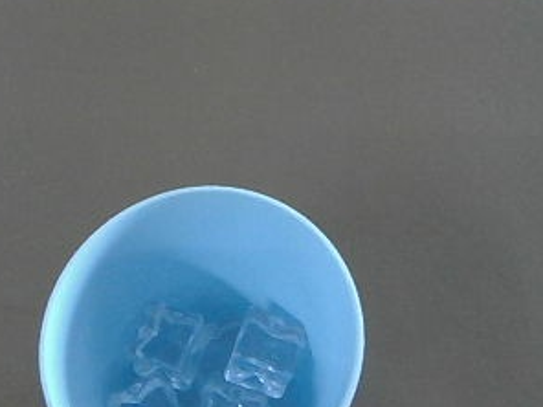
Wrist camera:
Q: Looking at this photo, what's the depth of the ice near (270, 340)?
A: Approximately 0.254m.
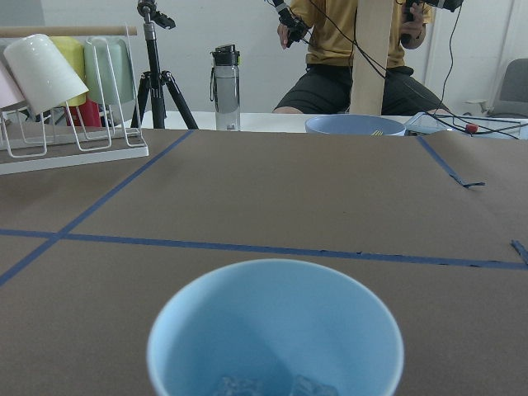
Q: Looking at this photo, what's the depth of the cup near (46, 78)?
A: Approximately 0.479m.
